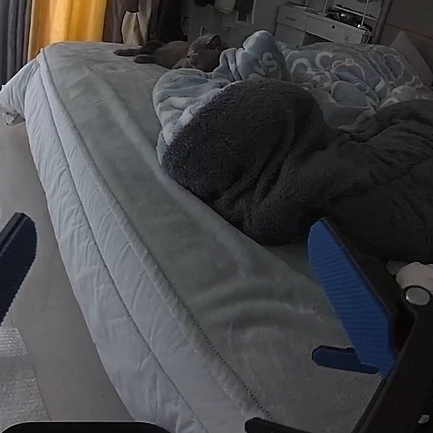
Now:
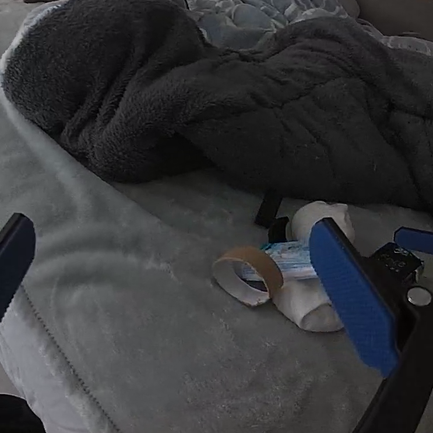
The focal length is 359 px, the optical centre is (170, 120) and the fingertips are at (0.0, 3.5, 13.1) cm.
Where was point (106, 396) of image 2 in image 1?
[276, 409]
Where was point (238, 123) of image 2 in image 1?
[363, 199]
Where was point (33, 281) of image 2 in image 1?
[210, 324]
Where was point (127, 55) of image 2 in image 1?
[281, 139]
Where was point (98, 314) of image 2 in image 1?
[269, 348]
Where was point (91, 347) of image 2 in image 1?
[264, 373]
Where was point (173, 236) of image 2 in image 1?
[316, 289]
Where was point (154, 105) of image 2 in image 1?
[308, 185]
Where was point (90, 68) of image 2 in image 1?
[253, 149]
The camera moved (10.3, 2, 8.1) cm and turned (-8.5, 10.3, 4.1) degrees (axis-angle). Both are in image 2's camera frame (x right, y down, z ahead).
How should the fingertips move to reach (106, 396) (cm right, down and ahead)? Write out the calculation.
Match in image 1: (276, 409)
Lens distortion: too large to triangulate
Depth: about 17.9 cm
Right of the camera: about -4.2 cm
Down from the camera: about 18.0 cm
Offset = (right, down, depth) - fingertips = (-4.2, 18.0, 17.9) - (0.0, 3.5, 13.1) = (-4.2, 14.5, 4.8) cm
Between the fingers? no
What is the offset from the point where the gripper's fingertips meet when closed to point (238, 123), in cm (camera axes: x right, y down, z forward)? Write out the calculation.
Match in image 1: (363, 199)
Lens distortion: too large to triangulate
Depth: about 35.7 cm
Right of the camera = (x - centre x) * depth / focal length = (238 - 170) * 35.7 / 359 = 6.8 cm
Down from the camera = (y - centre y) * depth / focal length = (123 - 120) * 35.7 / 359 = 0.3 cm
Offset = (right, down, depth) - fingertips = (6.8, 0.3, 35.7) - (0.0, 3.5, 13.1) = (6.8, -3.2, 22.6) cm
Between the fingers? no
